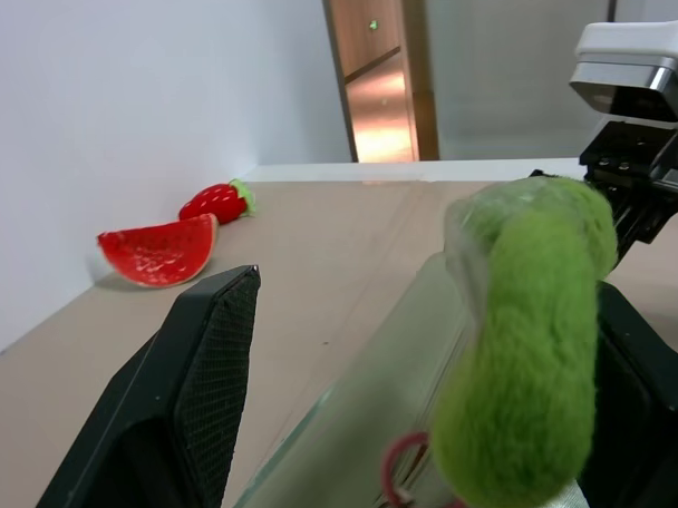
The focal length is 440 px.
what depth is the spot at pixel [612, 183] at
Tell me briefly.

Roughly 220 mm from the viewpoint.

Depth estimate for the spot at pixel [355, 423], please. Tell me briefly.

Around 190 mm.

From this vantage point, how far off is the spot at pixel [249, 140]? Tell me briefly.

841 mm, roughly.

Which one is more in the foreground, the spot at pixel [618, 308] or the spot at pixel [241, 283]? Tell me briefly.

The nearer one is the spot at pixel [618, 308].

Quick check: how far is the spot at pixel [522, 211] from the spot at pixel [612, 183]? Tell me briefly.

~184 mm

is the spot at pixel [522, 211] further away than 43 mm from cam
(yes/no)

Yes

